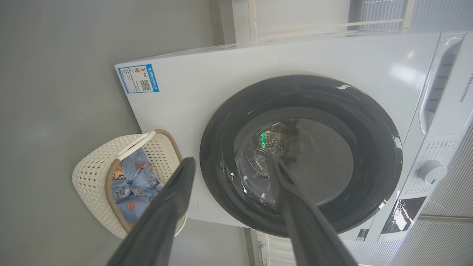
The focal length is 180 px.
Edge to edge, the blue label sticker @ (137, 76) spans 65 millimetres.
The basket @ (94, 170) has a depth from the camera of 351 millimetres.
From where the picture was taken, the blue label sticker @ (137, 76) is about 446 millimetres away.
